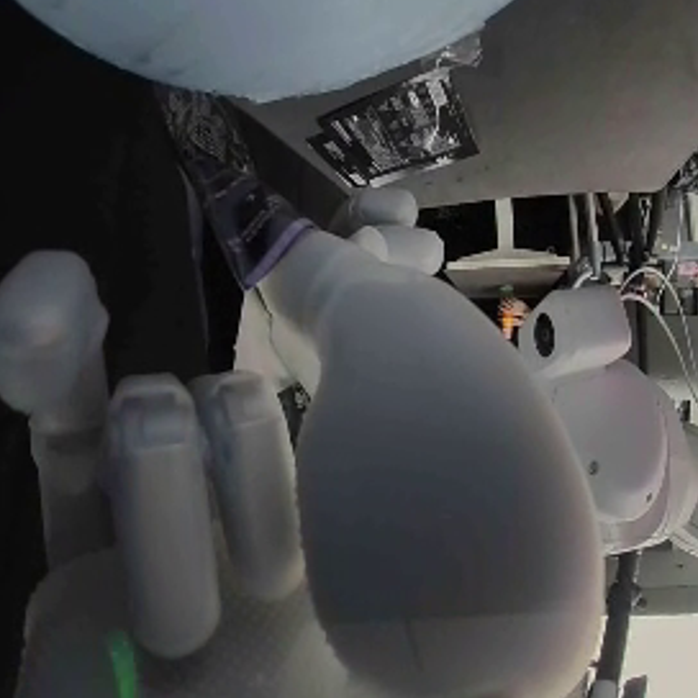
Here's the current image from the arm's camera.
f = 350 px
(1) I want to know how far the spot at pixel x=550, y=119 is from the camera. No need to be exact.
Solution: 15 inches
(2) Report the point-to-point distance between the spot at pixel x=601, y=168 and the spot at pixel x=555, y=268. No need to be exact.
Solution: 46 inches
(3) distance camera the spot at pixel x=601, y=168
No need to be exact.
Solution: 18 inches
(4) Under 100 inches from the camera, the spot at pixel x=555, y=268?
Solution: yes
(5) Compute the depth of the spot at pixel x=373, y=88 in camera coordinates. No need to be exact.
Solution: 13 inches
